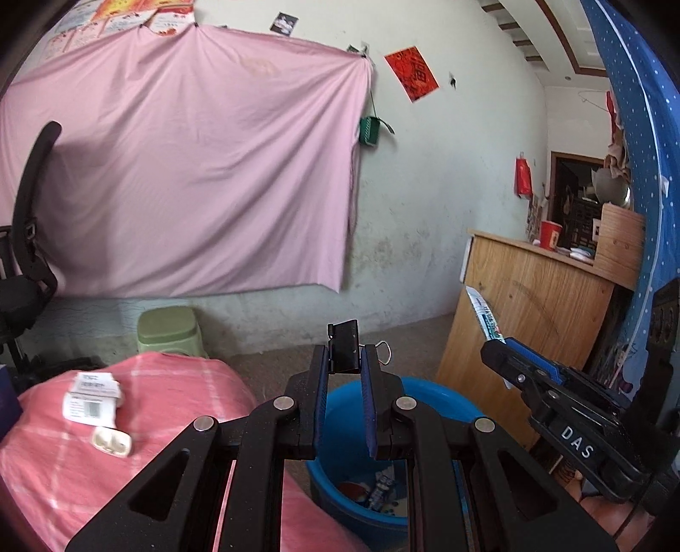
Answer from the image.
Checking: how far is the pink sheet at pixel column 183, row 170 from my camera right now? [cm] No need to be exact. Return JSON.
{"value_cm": 72}
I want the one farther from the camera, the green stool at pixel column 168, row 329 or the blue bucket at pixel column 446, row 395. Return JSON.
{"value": "green stool"}
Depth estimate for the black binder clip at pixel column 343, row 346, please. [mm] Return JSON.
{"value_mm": 122}
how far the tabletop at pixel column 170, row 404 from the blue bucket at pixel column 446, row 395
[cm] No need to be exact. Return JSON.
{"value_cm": 39}
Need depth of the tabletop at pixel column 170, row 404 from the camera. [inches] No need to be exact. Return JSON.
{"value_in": 9}
